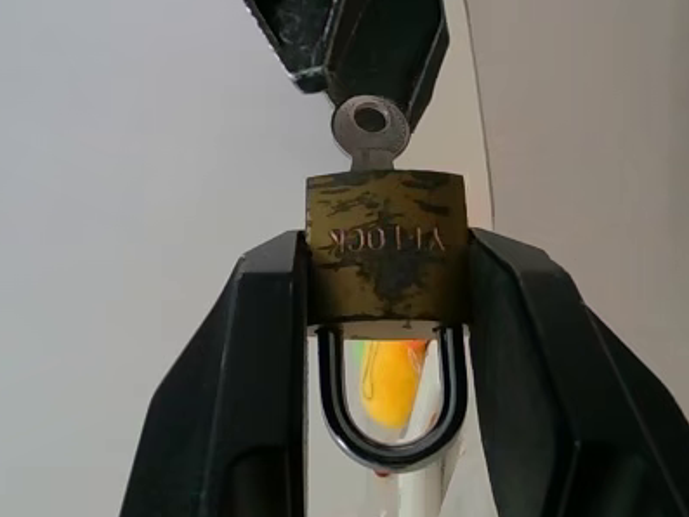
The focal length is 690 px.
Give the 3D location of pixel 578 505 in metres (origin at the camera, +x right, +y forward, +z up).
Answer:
(0.022, 0.066, -0.023)

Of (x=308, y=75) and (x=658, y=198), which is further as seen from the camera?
(x=658, y=198)

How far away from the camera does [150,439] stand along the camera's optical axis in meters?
0.065

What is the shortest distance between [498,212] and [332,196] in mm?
356

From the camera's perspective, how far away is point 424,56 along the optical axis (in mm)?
115

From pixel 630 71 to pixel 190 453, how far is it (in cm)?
28.5

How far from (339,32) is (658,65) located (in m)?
0.221

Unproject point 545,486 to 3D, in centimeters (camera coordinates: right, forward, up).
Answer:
(1.9, 6.7, -2.2)

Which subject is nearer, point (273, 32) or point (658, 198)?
point (273, 32)

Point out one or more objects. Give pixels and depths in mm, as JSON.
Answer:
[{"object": "brass padlock", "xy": [387, 247], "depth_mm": 93}, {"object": "small silvery key", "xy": [370, 130], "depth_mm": 104}]

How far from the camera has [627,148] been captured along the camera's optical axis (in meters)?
0.287

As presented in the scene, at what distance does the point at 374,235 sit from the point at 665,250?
19.1 cm

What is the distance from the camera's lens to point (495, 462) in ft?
0.275

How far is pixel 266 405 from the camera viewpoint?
65mm

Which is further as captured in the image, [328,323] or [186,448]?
[328,323]

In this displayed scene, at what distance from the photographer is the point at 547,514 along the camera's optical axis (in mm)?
67

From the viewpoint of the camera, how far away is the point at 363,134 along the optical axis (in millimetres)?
104

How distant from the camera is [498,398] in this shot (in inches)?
3.25
